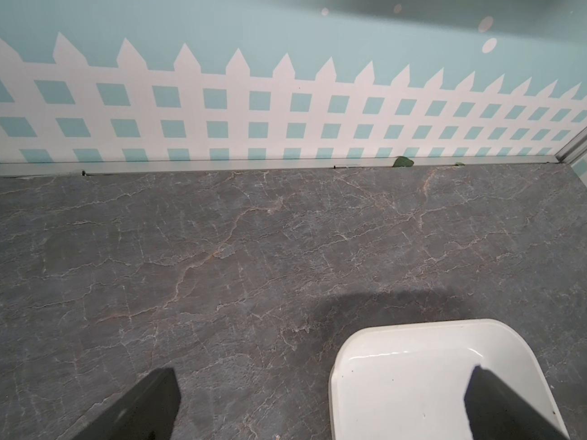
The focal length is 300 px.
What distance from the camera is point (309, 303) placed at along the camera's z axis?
387 millimetres

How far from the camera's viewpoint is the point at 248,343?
0.354m

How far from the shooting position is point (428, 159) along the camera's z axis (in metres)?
0.596

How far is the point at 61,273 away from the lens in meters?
0.365

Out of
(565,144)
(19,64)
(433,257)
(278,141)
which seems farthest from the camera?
(565,144)

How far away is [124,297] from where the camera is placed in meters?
0.361

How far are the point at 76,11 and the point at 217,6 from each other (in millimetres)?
138

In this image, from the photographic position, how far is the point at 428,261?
44.5 centimetres

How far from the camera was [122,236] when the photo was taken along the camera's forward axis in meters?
0.399

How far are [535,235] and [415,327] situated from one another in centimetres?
36.6

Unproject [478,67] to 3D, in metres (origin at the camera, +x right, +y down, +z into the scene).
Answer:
(0.292, -0.223, 0.448)

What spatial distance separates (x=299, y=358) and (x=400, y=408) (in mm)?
125

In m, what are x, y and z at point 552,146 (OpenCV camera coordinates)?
(0.602, -0.159, 0.649)

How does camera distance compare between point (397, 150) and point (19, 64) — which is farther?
point (397, 150)

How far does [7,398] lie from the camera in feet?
0.995

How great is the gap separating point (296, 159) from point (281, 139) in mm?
50

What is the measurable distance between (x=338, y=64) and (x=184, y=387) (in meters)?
0.411

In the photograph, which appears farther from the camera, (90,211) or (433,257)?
(433,257)

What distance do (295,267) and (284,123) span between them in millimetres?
212

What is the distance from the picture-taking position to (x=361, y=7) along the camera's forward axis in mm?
355

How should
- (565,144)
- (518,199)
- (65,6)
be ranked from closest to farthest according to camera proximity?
1. (65,6)
2. (518,199)
3. (565,144)

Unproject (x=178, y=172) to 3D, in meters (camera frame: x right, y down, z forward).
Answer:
(-0.166, -0.066, 0.460)

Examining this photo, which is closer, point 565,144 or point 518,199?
point 518,199
